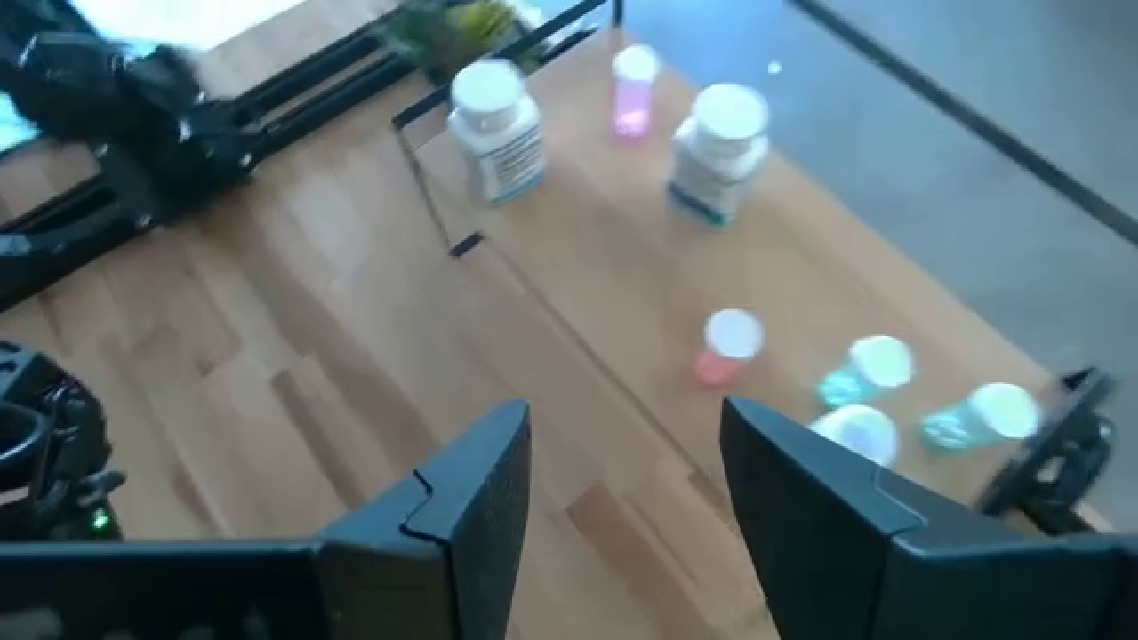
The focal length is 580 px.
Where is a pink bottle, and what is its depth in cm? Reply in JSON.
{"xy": [633, 89], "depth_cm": 36.7}
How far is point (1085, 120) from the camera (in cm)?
166.0
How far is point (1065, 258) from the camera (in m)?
1.489
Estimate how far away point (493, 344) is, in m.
0.512
